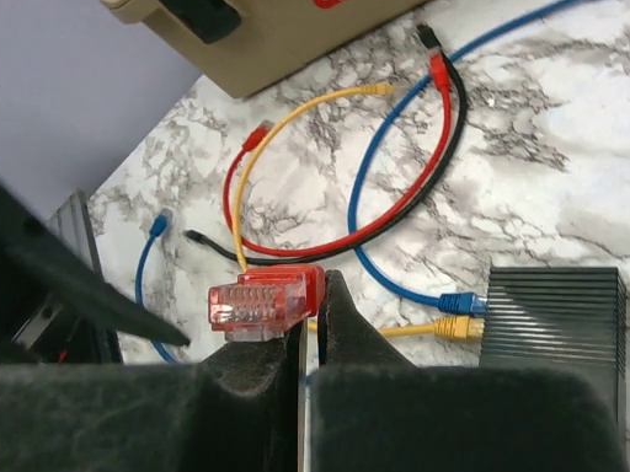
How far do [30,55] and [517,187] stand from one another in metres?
0.651

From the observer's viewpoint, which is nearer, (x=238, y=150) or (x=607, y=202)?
(x=607, y=202)

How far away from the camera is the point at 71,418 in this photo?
33 mm

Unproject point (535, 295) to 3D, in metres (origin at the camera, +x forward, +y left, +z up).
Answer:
(0.251, -0.117, -0.032)

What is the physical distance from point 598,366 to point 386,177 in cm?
21.9

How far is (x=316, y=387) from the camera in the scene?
3.4cm

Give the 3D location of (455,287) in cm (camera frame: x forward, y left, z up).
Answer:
(31.1, -9.2, -3.3)

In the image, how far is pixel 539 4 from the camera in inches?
15.05

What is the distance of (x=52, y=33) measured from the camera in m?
0.646

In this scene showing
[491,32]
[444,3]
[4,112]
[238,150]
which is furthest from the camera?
[4,112]

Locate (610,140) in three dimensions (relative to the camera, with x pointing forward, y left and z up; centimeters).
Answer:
(29.2, -18.7, 6.0)

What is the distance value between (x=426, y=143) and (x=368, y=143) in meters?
0.060

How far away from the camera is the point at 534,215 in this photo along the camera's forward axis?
0.985 feet

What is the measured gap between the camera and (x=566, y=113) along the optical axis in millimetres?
320

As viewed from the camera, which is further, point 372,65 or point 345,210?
point 372,65

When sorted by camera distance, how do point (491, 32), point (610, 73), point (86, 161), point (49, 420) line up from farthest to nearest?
point (86, 161) > point (491, 32) > point (610, 73) > point (49, 420)

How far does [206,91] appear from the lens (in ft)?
2.229

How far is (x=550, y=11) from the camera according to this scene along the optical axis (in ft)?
1.218

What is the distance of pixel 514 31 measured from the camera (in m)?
0.385

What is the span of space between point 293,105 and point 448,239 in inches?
10.72

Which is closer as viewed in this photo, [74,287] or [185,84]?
[74,287]

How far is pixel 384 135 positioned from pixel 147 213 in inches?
13.14

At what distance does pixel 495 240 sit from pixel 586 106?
11.3 cm
